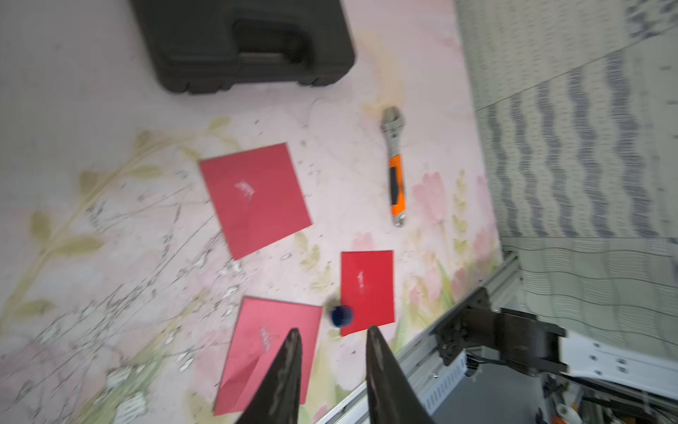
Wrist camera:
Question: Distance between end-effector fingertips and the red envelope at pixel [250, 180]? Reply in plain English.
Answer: It's 0.232 metres.

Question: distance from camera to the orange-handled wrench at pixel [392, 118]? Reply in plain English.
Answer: Estimated at 0.425 metres.

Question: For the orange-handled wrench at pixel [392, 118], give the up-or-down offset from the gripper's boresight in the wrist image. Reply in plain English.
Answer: Around 0.027 metres up, I think.

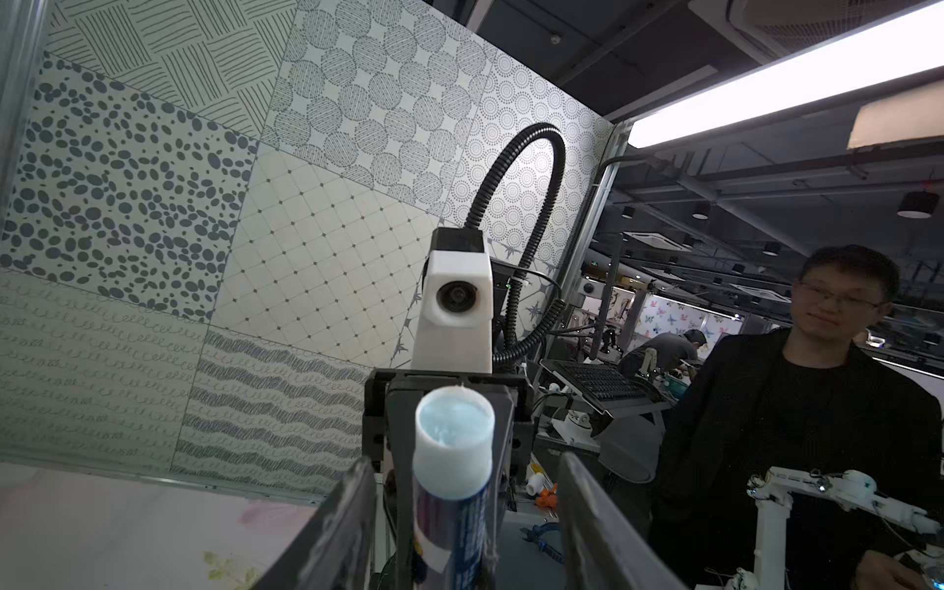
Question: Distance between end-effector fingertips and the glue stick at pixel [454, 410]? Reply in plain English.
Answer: It's 0.017 metres.

